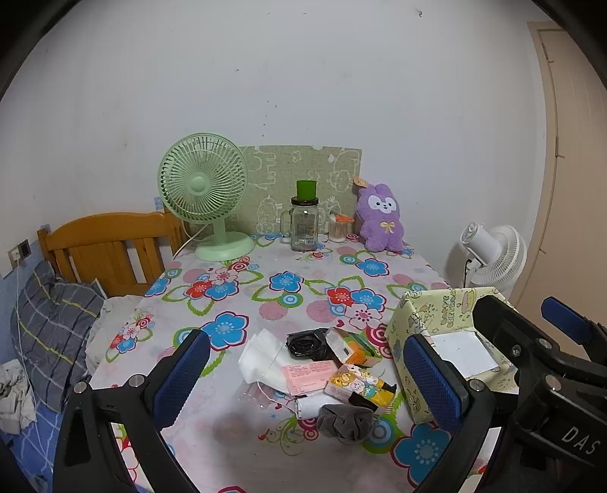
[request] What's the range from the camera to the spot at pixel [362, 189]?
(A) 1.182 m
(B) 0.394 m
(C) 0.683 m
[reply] (C) 0.683 m
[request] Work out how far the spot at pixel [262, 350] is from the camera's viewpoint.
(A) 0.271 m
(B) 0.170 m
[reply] (A) 0.271 m
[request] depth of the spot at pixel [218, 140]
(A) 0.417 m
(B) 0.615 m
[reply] (A) 0.417 m
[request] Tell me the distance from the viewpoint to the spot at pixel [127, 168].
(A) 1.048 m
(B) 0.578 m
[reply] (B) 0.578 m
